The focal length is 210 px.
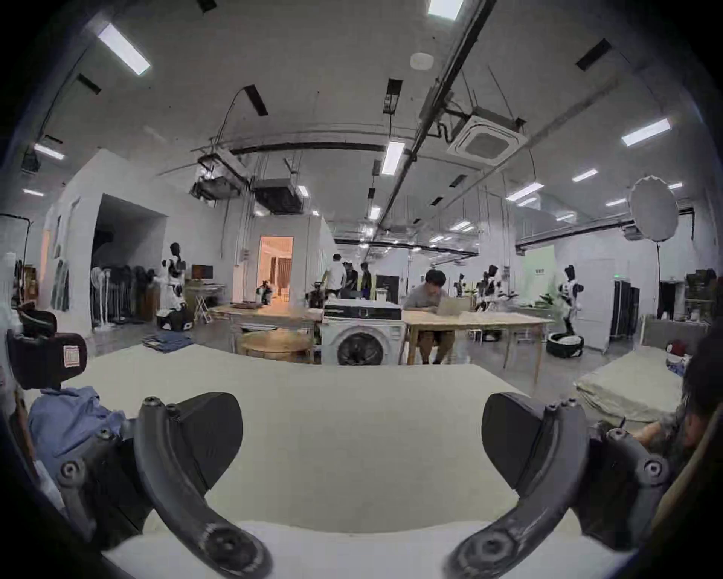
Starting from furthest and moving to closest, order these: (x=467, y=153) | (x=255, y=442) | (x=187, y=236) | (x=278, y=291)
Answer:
(x=278, y=291), (x=187, y=236), (x=467, y=153), (x=255, y=442)

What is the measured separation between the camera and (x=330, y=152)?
236.63 inches

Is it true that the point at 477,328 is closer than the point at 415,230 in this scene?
Yes

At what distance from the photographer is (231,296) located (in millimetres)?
5445

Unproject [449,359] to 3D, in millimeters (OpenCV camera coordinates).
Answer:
(1027, 822, 2296)

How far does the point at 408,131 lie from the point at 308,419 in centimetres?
623.2

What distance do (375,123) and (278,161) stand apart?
382.6cm

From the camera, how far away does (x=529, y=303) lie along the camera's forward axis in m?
4.013

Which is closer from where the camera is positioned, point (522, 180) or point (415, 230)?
point (522, 180)

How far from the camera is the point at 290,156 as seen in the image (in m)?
6.127

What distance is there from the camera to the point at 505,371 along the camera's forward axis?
2.221 meters

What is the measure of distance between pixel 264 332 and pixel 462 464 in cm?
214.7

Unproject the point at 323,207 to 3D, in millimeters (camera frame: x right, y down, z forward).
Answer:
(-1642, -3509, 8698)

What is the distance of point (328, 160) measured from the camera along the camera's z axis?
6.429 meters

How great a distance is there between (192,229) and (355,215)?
6330mm

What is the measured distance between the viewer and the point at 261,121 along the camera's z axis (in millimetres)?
4133

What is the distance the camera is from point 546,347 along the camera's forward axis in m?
2.905

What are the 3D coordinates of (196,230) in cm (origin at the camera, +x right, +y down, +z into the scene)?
(-435.3, -154.7, 442.5)

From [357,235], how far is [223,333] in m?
6.837

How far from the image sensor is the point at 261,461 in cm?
35.6

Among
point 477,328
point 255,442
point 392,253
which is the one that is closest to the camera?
point 255,442

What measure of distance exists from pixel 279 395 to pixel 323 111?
5869mm
